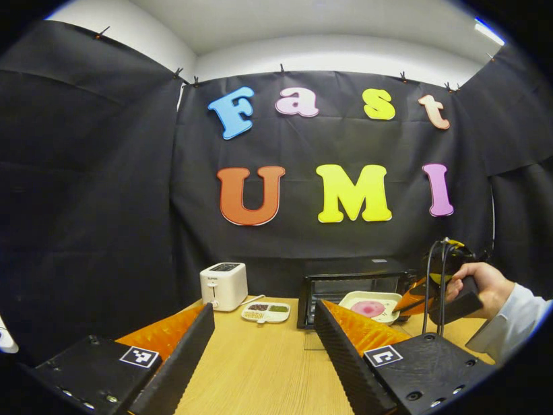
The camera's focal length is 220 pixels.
The point at (314, 97) vs the point at (443, 215), which is nearer the lens? the point at (443, 215)
Say the depth of the point at (192, 290). (Unit: centimetres) A rough figure will do. Spell it out. ninety-three centimetres
Need depth of the point at (159, 292) from the camera. (Unit: centimetres) A rough figure will do. Spell it out. seventy-eight centimetres
Let me know the depth of the point at (131, 349). (Unit: centimetres) A rough figure will do. Spell it out. six centimetres
